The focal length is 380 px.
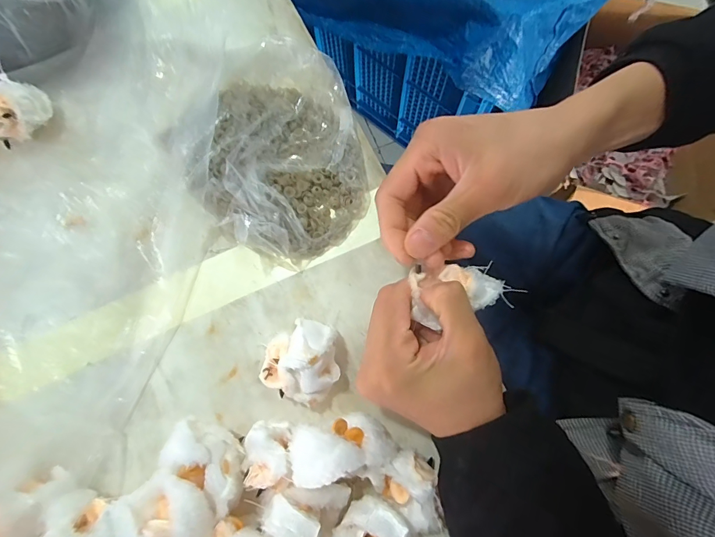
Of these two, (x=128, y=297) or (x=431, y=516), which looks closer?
(x=431, y=516)

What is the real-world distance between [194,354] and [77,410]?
0.101 metres

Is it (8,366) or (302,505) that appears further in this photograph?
(8,366)

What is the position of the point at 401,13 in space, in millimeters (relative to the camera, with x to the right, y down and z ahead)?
(83, -486, 721)

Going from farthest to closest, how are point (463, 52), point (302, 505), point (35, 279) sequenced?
point (463, 52) > point (35, 279) > point (302, 505)

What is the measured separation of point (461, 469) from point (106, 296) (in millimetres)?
305

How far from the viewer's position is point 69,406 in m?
0.302

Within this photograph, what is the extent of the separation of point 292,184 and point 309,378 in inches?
6.45

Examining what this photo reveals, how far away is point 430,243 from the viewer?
23.1 centimetres

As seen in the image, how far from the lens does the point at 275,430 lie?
26.1 centimetres

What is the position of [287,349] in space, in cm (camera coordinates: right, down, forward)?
(-5.0, 5.7, 26.6)

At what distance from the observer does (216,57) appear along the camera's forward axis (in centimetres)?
36.9

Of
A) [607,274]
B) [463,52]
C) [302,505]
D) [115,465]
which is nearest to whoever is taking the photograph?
[302,505]

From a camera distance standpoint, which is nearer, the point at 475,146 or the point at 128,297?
the point at 475,146

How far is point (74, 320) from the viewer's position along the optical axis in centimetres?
31.9

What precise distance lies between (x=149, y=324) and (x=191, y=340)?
0.037 m

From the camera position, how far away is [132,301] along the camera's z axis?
0.316 m

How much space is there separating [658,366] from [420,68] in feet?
2.369

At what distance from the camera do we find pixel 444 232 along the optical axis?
227mm

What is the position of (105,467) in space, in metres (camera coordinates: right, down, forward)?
(-0.195, 0.154, 0.292)

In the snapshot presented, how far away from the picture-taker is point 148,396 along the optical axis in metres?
0.302

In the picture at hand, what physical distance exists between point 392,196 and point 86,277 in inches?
10.73

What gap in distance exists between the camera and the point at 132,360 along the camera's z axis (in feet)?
1.008
